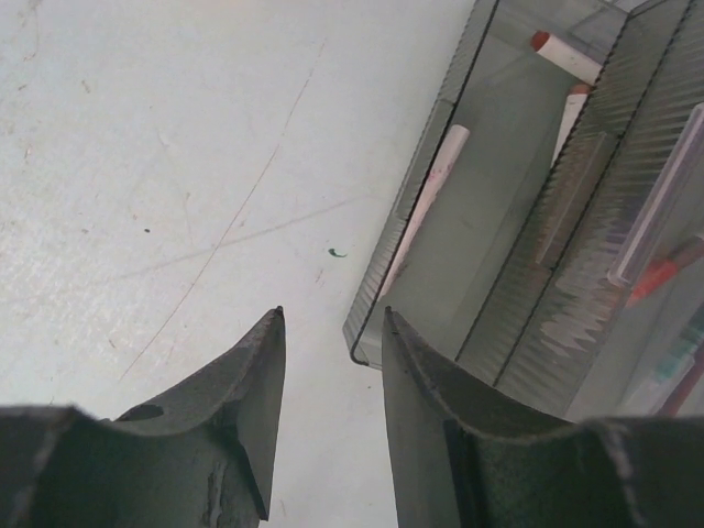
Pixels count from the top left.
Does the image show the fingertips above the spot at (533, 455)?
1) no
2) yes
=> 2
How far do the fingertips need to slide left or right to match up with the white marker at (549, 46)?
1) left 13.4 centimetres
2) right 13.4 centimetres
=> 2
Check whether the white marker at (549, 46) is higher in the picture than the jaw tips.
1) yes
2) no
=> 1
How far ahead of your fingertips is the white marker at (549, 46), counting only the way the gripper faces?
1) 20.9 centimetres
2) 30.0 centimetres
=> 1
